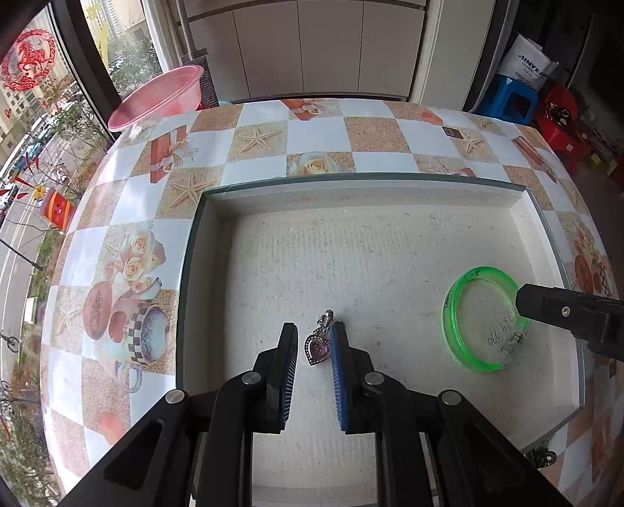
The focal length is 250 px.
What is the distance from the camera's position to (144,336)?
0.505 ft

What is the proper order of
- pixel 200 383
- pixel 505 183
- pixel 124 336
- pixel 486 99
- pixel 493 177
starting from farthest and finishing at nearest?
pixel 486 99 > pixel 493 177 > pixel 505 183 > pixel 124 336 > pixel 200 383

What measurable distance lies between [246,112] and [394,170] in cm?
20.1

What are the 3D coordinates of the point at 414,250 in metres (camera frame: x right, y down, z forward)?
(0.077, -0.003, 0.177)

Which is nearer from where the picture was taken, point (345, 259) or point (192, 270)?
point (192, 270)

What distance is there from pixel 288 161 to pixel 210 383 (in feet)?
0.652

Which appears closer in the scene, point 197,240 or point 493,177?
point 197,240

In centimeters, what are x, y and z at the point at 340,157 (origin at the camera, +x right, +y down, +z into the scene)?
(2.7, -9.3, 22.8)

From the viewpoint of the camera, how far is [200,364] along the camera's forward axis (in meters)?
0.136

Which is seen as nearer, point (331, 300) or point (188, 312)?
point (188, 312)

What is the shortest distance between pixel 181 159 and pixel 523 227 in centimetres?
36.1

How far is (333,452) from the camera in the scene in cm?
11.8

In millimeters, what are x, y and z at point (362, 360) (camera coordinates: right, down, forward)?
(19, 40, 87)

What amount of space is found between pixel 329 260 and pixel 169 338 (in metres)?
0.133

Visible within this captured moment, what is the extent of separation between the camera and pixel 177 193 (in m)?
0.215

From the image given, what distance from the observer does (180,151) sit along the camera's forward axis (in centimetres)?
24.4

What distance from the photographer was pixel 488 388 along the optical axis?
0.126 metres

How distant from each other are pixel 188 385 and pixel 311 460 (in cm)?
8.8

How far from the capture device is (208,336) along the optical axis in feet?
0.498

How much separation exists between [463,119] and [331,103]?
0.187 m

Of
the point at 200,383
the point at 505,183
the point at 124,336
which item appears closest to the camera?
the point at 200,383

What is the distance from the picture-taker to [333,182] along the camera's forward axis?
0.570ft

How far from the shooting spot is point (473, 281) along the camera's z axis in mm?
162
